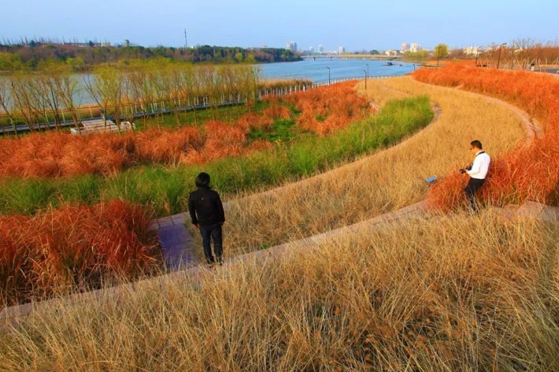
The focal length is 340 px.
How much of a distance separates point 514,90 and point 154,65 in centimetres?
2566

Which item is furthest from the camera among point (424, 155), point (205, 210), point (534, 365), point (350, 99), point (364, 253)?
point (350, 99)

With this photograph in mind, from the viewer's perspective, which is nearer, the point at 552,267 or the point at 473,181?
the point at 552,267

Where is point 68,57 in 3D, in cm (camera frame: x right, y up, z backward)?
(-2390, 1479, -4121)

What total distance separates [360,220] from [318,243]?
64.3 inches

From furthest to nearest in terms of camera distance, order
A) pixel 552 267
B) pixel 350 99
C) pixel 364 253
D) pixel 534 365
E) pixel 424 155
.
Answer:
pixel 350 99
pixel 424 155
pixel 364 253
pixel 552 267
pixel 534 365

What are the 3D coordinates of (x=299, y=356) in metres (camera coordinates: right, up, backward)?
(0.14, -1.11, -2.20)

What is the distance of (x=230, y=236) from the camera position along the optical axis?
537 centimetres

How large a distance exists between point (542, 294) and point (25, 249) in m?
5.36

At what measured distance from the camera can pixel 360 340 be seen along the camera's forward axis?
7.79 ft

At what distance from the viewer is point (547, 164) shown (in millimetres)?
4794

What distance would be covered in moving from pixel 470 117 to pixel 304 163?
692cm

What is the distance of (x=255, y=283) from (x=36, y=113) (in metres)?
25.9

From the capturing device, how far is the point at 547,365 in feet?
5.76

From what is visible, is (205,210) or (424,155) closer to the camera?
(205,210)

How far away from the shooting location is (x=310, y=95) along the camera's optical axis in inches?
1191

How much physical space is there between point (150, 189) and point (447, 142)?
292 inches

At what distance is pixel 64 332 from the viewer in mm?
2726

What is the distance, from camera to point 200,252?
5173 mm

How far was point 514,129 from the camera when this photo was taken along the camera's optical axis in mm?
8862

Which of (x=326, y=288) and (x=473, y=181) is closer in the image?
(x=326, y=288)

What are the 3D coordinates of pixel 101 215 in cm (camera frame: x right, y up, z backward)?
(-256, -43, -523)

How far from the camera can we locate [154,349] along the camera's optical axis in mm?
2385
